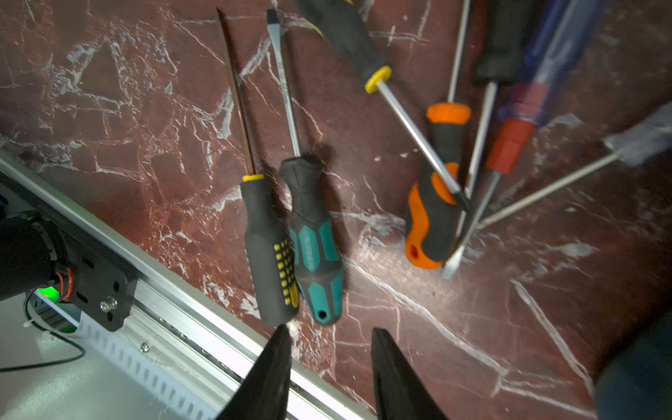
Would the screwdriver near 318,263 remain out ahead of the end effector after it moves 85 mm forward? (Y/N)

N

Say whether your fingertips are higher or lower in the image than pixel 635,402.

higher

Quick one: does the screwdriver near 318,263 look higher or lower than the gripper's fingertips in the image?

higher

